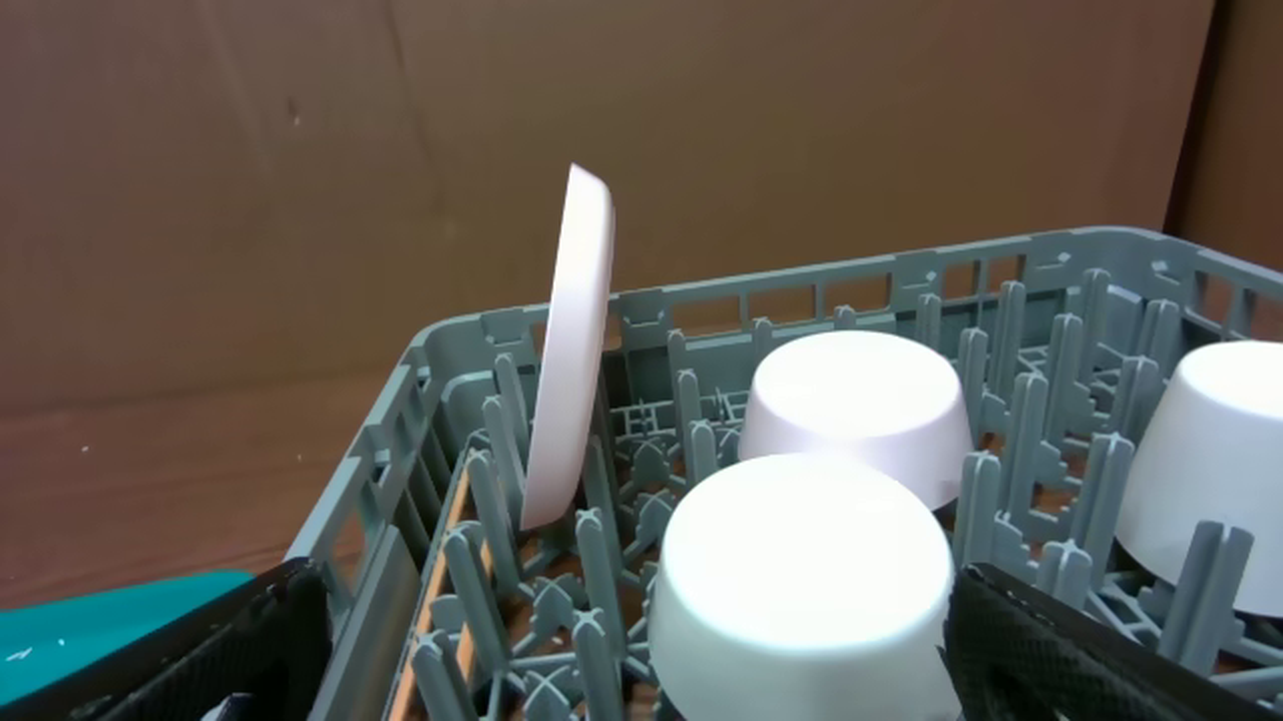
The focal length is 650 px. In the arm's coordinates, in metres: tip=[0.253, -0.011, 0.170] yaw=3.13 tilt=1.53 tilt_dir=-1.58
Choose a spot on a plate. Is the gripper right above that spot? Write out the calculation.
Plate: pixel (568, 343)
Going straight down, the gripper lands: below the picture
Gap right in the picture ≈ -0.031 m
Gap up in the picture ≈ 0.159 m
Picture right, in the arm's axes = (cos(yaw), sin(yaw)) = (cos(3.13), sin(3.13)) = (-1.000, 0.012)
Picture up, in the arm's axes = (-sin(yaw), cos(yaw)) = (-0.012, -1.000)
Move = gap right * picture right + gap up * picture up = -0.031 * (-1.000, 0.012) + 0.159 * (-0.012, -1.000) = (0.029, -0.159) m
Goal = tip + move = (0.253, -0.011) + (0.029, -0.159) = (0.282, -0.170) m
Distance to move = sqrt(0.029^2 + (-0.159)^2) = 0.162 m
Lined up (within 0.02 m)? 0.162 >= 0.02, so no
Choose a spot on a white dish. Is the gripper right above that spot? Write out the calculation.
White dish: pixel (804, 571)
Going straight down, the gripper lands: below the picture
Gap right in the picture ≈ 0.044 m
Gap up in the picture ≈ 0.091 m
Picture right, in the arm's axes = (cos(yaw), sin(yaw)) = (cos(3.13), sin(3.13)) = (-1.000, 0.012)
Picture up, in the arm's axes = (-sin(yaw), cos(yaw)) = (-0.012, -1.000)
Move = gap right * picture right + gap up * picture up = 0.044 * (-1.000, 0.012) + 0.091 * (-0.012, -1.000) = (-0.045, -0.090) m
Goal = tip + move = (0.253, -0.011) + (-0.045, -0.090) = (0.208, -0.101) m
Distance to move = sqrt((-0.045)^2 + (-0.090)^2) = 0.101 m
Lined up (within 0.02 m)? 0.101 >= 0.02, so no
